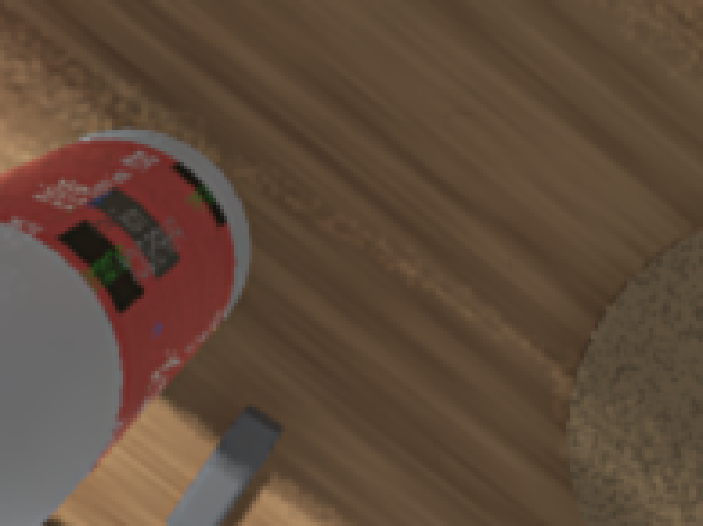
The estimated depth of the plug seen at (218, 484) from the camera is 33.3 cm.
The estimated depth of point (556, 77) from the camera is 30.8 cm.
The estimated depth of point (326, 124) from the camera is 31.7 cm.
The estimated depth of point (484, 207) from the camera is 31.6 cm.
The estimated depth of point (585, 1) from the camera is 30.4 cm.
